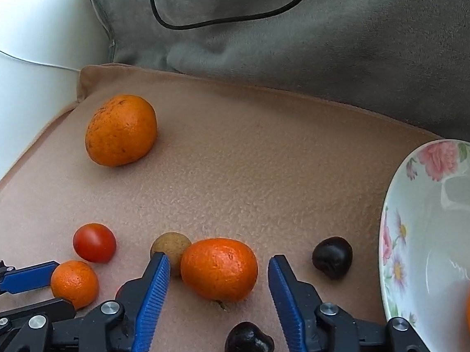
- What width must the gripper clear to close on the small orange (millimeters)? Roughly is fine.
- 41mm.
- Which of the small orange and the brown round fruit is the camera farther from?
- The brown round fruit.
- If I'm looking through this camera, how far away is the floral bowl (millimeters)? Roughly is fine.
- 117mm.
